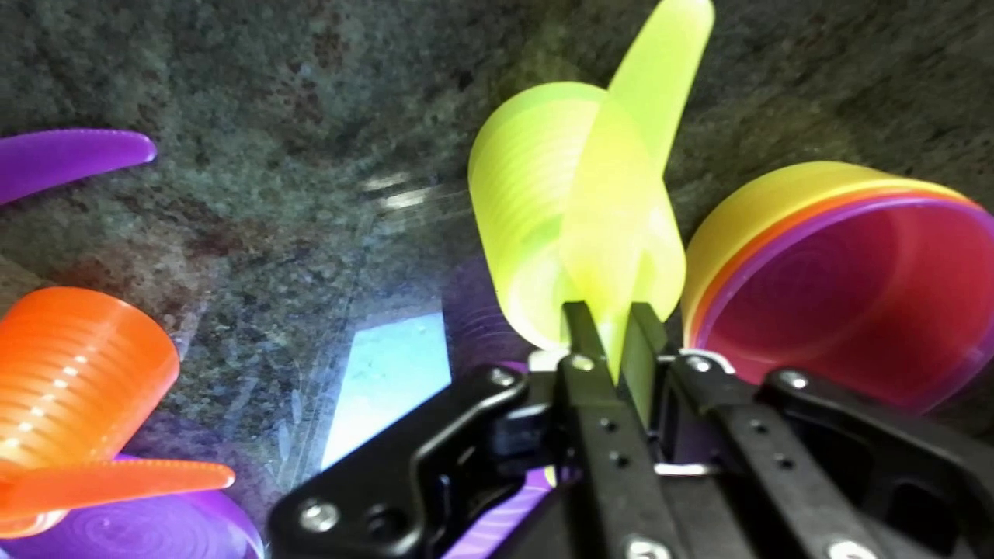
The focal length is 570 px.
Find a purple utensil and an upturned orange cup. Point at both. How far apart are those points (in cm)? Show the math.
Purple utensil: at (74, 158), depth ≈ 22.2 cm
Upturned orange cup: at (85, 369), depth ≈ 23.9 cm
Difference in the image plane ≈ 8.5 cm
Depth difference = 23.9 - 22.2 = 1.7 cm
Total distance = √(difference in the image plane² + depth difference²) = √(8.5² + 1.7²) = 8.7 cm
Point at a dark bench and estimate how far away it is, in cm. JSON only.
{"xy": [263, 155], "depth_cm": 22.8}
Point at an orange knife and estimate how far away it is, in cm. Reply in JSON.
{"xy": [124, 482], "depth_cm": 19.9}
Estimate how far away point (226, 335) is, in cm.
28.0
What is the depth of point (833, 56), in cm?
21.5
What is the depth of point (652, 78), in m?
0.135
